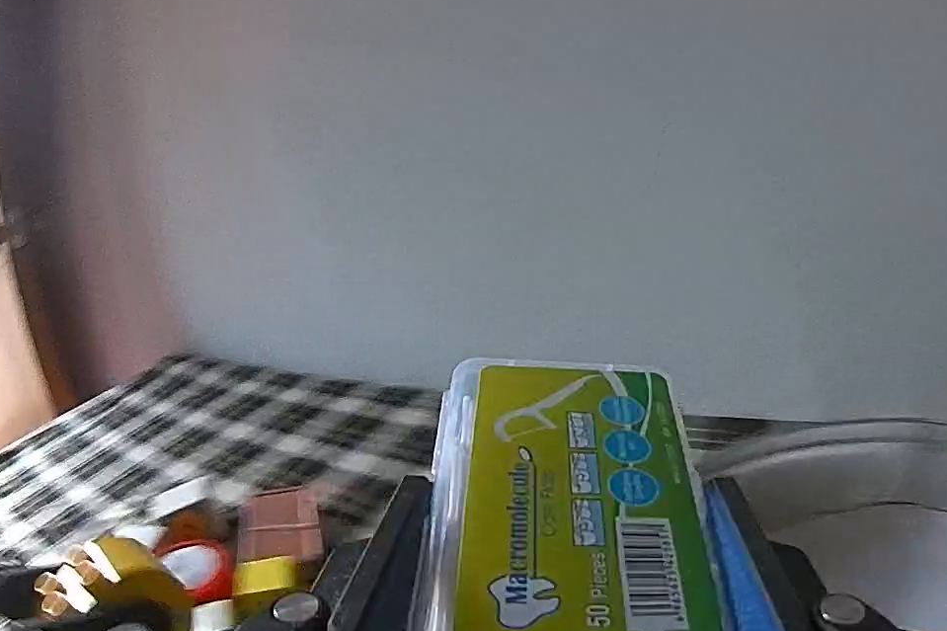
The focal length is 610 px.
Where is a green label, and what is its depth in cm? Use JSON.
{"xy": [583, 547], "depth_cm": 9.5}
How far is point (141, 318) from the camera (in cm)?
66.9
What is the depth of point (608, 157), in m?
0.388
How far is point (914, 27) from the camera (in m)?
0.284
